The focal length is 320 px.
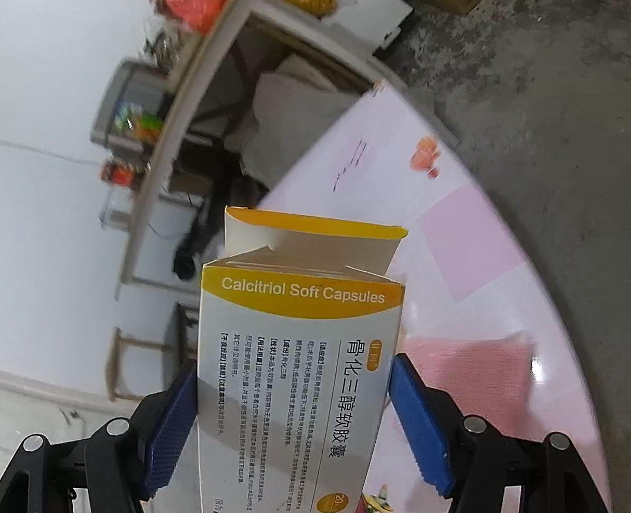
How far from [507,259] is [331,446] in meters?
0.19

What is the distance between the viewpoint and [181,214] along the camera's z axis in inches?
65.45

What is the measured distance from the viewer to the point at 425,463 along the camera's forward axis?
7.3 centimetres

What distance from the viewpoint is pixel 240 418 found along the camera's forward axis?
10.0 cm

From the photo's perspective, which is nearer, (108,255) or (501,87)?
(501,87)

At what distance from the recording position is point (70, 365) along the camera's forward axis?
119.2cm

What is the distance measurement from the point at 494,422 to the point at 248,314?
0.20m

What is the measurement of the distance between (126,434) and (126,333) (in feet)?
5.76

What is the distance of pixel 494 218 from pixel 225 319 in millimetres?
230

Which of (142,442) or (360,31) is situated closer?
(142,442)

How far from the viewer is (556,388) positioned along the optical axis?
151 millimetres

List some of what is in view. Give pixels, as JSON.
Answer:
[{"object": "concrete floor", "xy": [557, 95]}]

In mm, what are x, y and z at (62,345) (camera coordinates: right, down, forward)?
(-1299, 436, 1212)

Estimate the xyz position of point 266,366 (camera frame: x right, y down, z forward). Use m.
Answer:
(-0.016, 0.037, 0.101)

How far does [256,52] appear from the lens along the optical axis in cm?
138.4

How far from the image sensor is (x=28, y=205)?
1441 mm

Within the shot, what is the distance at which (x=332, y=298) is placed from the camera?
0.10m

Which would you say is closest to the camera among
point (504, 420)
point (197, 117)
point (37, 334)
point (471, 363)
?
point (504, 420)
